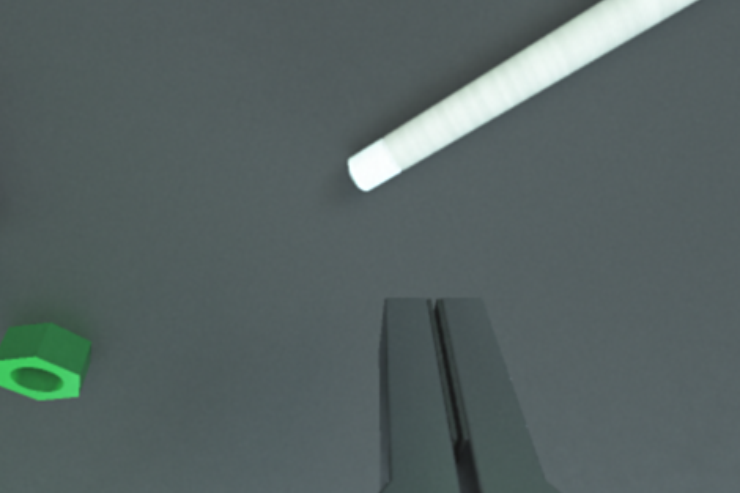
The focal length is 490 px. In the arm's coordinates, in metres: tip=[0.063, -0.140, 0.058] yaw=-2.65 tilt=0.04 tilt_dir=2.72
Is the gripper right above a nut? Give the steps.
Nut: pixel (46, 353)
Where the gripper would land: (396, 162)
Offset right in the picture ≈ -0.134 m
Offset up in the picture ≈ -0.078 m
Picture right, in the arm's axes = (cos(yaw), sin(yaw)) = (cos(-2.65), sin(-2.65)) = (-0.882, -0.472)
Picture up, in the arm's axes = (-sin(yaw), cos(yaw)) = (0.472, -0.882)
Move = offset right · picture right + offset up · picture up = -0.134 · (-0.882, -0.472) + (-0.078) · (0.472, -0.882) = (0.081, 0.132) m
Target = tip + move = (0.063, -0.140) + (0.081, 0.132) = (0.144, -0.008) m
Distance to move = √(0.081² + 0.132²) = 0.155 m
Lined up (within 0.02 m)? 0.155 ≥ 0.02, so no
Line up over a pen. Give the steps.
Pen: pixel (514, 82)
Where the gripper would land: (396, 162)
Offset right in the picture ≈ 0.024 m
Offset up in the picture ≈ 0.030 m
Picture right, in the arm's axes = (cos(yaw), sin(yaw)) = (cos(-2.65), sin(-2.65)) = (-0.882, -0.472)
Picture up, in the arm's axes = (-sin(yaw), cos(yaw)) = (0.472, -0.882)
Move = offset right · picture right + offset up · picture up = 0.024 · (-0.882, -0.472) + 0.030 · (0.472, -0.882) = (-0.007, -0.038) m
Target = tip + move = (0.063, -0.140) + (-0.007, -0.038) = (0.056, -0.178) m
Distance to move = √((-0.007)² + (-0.038)²) = 0.039 m
Lined up to begin with (within 0.02 m)? 0.039 ≥ 0.02, so no
